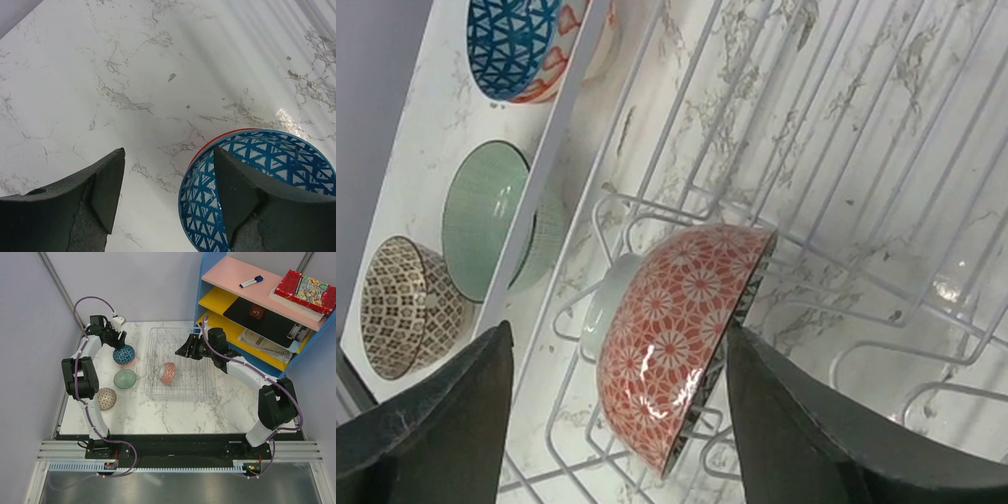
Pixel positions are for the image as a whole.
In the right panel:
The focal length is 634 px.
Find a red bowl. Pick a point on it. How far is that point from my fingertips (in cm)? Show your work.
Where the fingertips would meet: at (619, 343), depth ≈ 14.9 cm
Red bowl: at (685, 343), depth ≈ 22.2 cm
Ahead = object depth - fingertip depth = 22.2 - 14.9 = 7.3 cm
Right of the fingertips ≈ 2.2 cm
Down from the fingertips ≈ 1.0 cm
Total distance = √(ahead² + right² + down²) = √(7.3² + 2.2² + 1.0²) = 7.7 cm
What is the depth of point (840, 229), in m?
0.314
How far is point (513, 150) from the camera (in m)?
0.418
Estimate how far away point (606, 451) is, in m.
0.408
